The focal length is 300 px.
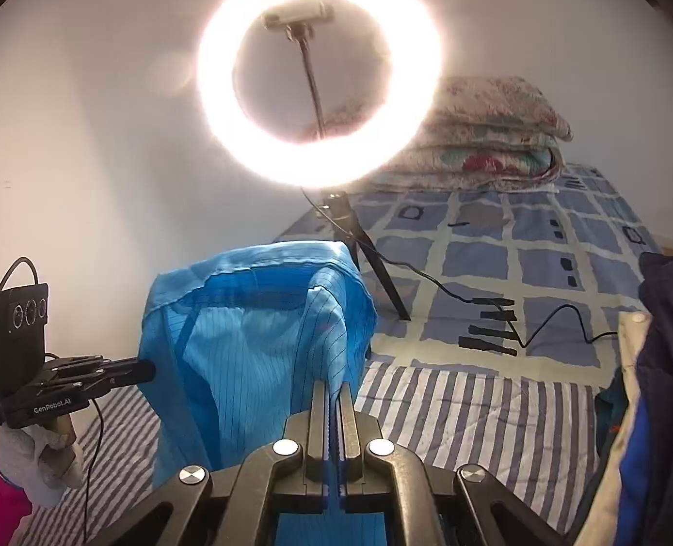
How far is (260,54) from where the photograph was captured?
718mm

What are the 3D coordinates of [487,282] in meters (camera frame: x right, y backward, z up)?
(0.243, -0.444, -0.011)

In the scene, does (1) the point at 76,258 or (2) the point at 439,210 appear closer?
(1) the point at 76,258

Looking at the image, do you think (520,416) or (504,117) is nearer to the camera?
(520,416)

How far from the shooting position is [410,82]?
0.277 meters

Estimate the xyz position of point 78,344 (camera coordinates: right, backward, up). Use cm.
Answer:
(-49.2, -40.5, -12.1)

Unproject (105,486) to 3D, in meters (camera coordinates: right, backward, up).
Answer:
(-0.304, -0.229, -0.272)

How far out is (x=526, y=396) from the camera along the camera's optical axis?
0.253m

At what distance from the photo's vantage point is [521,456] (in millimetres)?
202

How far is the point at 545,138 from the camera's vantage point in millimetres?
598

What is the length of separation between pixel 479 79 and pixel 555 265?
589mm

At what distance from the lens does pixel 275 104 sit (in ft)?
2.643

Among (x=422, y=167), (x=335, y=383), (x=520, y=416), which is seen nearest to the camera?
(x=335, y=383)

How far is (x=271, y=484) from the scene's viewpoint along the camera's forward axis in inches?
2.27

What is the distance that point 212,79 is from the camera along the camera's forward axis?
0.290m

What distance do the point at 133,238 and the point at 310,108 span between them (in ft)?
2.406

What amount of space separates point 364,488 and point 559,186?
1.025 meters

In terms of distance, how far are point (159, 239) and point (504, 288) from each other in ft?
2.196

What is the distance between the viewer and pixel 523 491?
17.4 centimetres

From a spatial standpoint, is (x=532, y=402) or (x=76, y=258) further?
(x=76, y=258)

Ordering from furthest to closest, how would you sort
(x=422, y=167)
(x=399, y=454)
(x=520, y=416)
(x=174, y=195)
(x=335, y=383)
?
1. (x=422, y=167)
2. (x=174, y=195)
3. (x=520, y=416)
4. (x=335, y=383)
5. (x=399, y=454)

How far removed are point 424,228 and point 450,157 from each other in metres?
0.286

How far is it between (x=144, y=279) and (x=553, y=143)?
1.054 m
